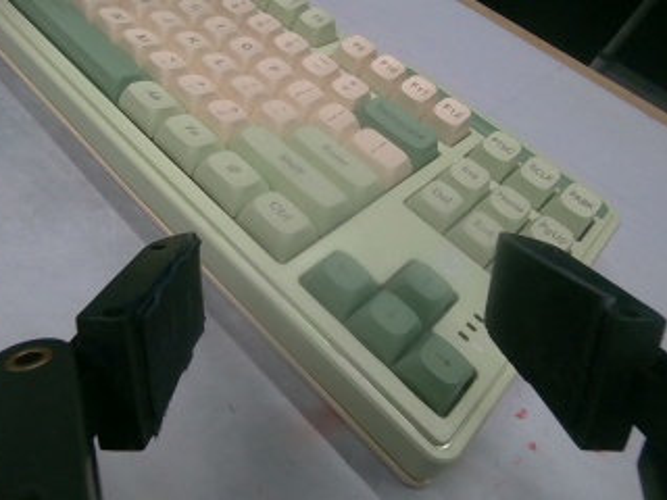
Prompt: Can you tell how far the green arrow keys is from the camera?
Response: 13 cm

Prompt: Width of one of the green arrow keys greater than 3 cm?
Response: No

